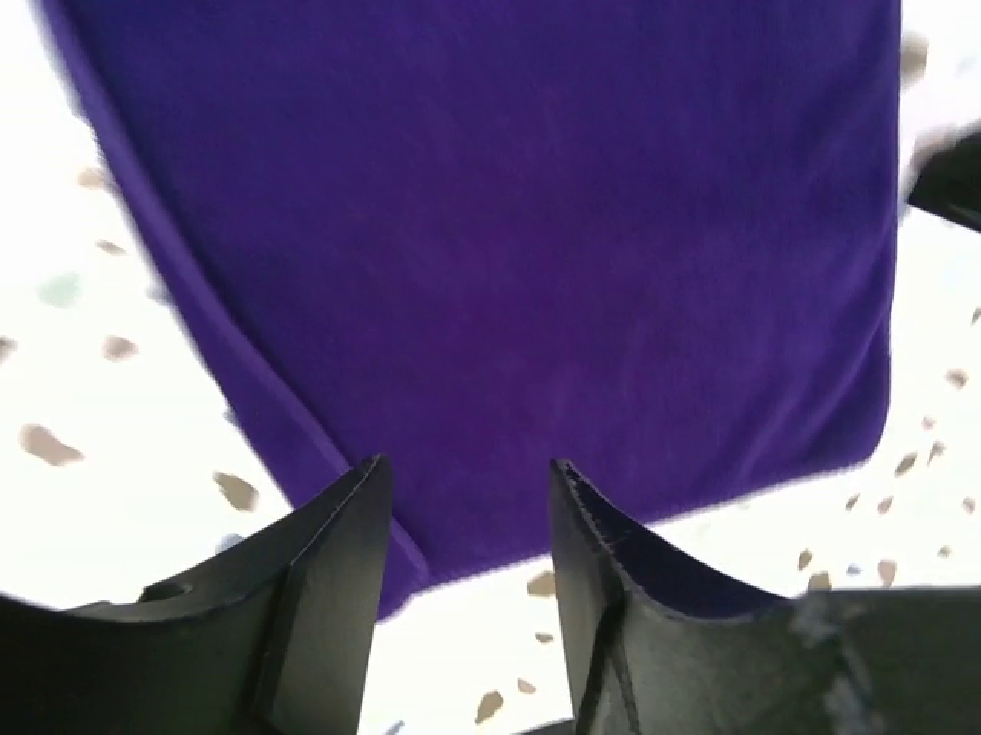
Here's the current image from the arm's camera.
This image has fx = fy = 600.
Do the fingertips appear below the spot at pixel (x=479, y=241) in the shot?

yes

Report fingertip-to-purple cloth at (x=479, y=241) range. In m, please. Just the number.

0.10

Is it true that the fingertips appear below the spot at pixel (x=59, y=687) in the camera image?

no

